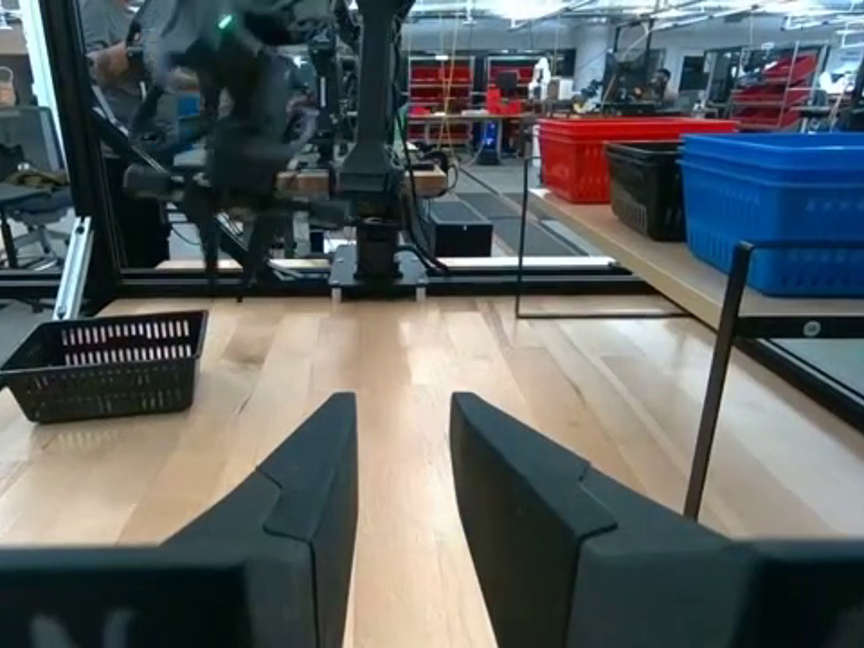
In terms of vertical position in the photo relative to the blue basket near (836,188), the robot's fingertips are further down.
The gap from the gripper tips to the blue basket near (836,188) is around 276 mm.
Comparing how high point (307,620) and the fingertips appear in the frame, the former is lower.
